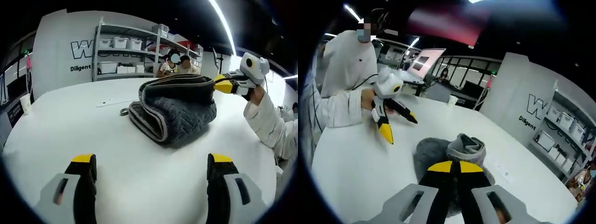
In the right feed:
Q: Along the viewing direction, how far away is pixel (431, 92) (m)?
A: 2.850
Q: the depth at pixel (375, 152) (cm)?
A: 17.3
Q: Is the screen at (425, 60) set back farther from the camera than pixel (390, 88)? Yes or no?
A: Yes.
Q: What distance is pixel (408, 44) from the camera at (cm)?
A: 444.3
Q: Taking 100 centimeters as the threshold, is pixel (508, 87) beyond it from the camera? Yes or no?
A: Yes.
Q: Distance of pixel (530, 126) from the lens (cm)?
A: 186.3
